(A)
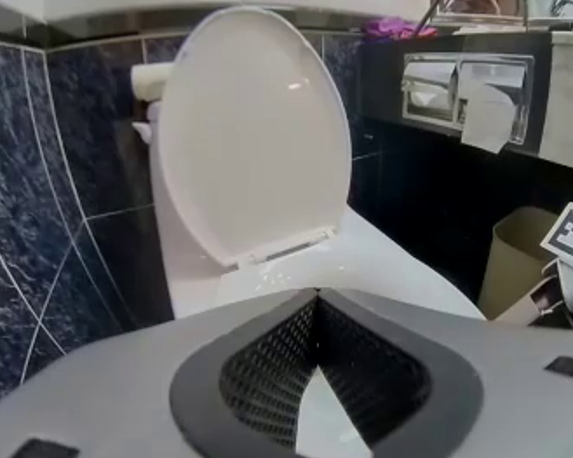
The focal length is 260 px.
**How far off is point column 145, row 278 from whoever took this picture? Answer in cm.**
76.4

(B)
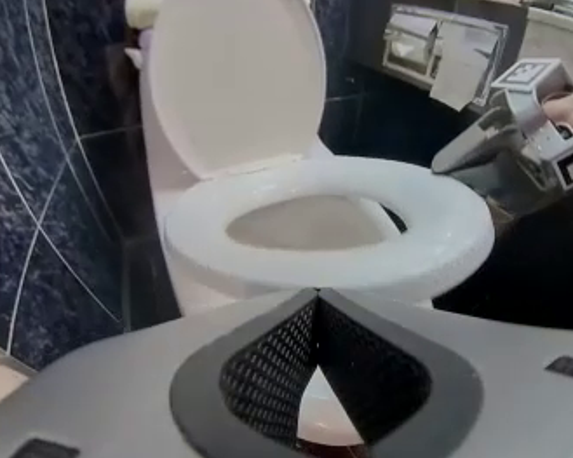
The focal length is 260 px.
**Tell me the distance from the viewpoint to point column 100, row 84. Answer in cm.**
52.6

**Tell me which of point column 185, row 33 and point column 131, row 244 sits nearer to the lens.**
point column 185, row 33

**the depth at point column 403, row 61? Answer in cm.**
51.9

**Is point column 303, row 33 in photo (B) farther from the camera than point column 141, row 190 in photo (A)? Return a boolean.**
false

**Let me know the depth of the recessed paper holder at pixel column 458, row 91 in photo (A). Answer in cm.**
42.7

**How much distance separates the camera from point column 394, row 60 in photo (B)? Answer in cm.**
54.2

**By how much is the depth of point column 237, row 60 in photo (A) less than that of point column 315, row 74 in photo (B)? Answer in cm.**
10.2

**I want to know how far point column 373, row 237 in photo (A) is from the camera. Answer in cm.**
53.0

